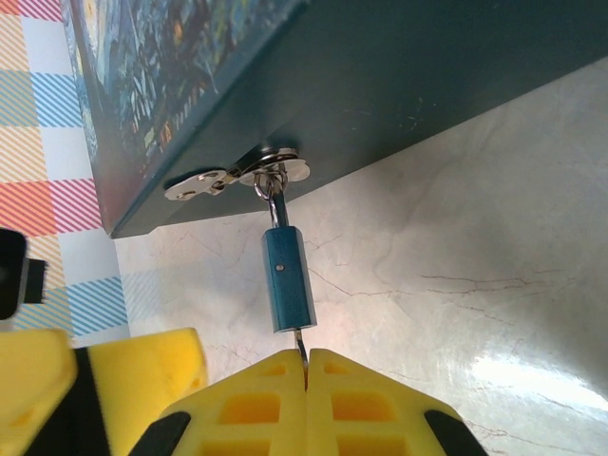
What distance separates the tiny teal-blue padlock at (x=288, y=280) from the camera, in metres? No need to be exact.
0.09 metres
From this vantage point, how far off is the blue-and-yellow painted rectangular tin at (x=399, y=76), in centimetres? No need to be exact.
6 centimetres
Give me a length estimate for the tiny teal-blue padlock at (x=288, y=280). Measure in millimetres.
24 millimetres
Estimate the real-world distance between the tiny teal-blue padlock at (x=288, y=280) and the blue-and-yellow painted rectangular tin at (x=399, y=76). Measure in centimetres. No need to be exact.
5 centimetres
